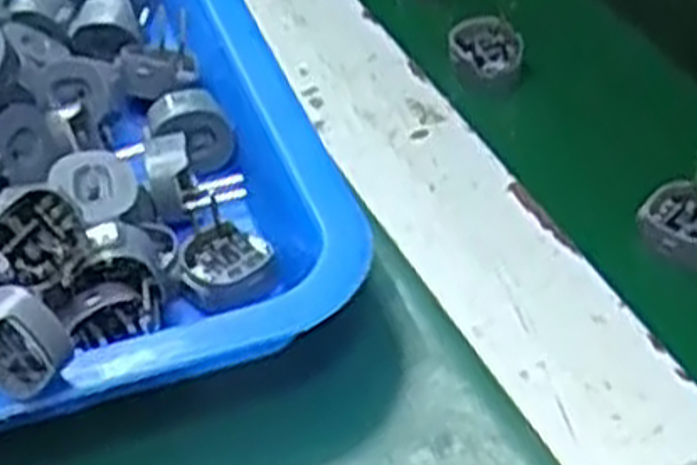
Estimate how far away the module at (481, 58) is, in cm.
46.0
